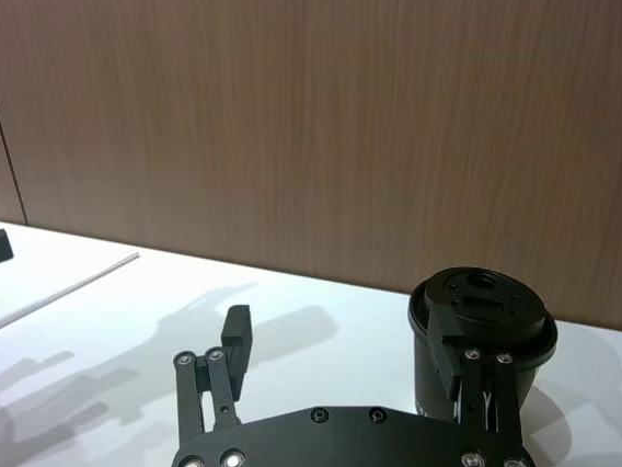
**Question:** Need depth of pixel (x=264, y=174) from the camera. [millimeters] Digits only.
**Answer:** 471

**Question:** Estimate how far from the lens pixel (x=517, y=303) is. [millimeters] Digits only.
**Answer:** 265

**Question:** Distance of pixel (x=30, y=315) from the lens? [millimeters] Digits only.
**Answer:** 435

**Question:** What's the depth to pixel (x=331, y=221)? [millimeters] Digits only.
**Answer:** 468

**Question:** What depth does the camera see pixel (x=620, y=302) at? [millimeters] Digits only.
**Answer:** 403

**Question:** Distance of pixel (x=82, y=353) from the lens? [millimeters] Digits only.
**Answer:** 384

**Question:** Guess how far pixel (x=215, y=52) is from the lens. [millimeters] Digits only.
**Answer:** 432

